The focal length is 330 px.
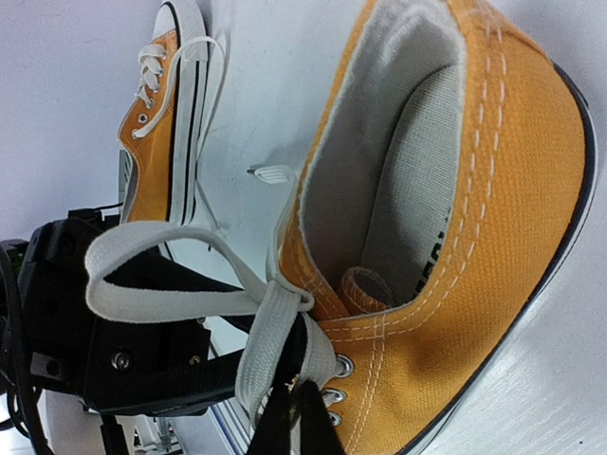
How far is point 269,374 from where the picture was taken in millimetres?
83

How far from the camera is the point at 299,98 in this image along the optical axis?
175 mm

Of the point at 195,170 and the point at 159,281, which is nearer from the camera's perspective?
the point at 159,281

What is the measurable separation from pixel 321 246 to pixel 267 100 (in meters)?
0.14

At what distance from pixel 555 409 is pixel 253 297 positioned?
0.380ft

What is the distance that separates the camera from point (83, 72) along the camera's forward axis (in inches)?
17.47

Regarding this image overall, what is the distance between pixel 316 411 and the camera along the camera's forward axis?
74mm

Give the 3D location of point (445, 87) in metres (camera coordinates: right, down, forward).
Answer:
(0.042, -0.040, 0.080)

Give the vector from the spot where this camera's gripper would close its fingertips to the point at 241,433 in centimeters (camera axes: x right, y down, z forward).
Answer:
(-5.8, 15.6, 18.8)

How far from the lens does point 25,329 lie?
0.286 feet

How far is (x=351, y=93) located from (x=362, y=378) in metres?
0.08

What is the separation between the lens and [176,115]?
0.28m

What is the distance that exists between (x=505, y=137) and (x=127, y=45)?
0.61 m

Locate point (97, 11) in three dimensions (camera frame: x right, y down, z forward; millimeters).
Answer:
(-331, -359, 390)

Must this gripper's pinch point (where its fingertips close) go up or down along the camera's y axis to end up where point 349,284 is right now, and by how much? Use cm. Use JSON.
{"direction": "up", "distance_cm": 3.3}

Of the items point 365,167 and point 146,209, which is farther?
point 146,209

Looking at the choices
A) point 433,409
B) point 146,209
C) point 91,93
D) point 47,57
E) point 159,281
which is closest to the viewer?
point 433,409

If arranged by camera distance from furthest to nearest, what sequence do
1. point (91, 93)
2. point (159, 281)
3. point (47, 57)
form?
1. point (91, 93)
2. point (47, 57)
3. point (159, 281)

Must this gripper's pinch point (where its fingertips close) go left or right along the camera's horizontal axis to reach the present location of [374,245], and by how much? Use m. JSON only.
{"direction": "right", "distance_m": 0.025}

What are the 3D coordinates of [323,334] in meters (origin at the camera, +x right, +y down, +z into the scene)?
(0.008, 0.031, 0.092)

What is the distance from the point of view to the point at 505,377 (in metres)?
0.10

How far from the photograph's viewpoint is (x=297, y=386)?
8.5cm

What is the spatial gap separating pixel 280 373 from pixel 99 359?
6.7 centimetres

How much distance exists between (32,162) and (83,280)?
589 mm

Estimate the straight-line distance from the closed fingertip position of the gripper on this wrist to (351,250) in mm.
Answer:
49

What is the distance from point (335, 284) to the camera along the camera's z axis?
0.11 meters

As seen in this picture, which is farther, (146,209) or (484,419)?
(146,209)
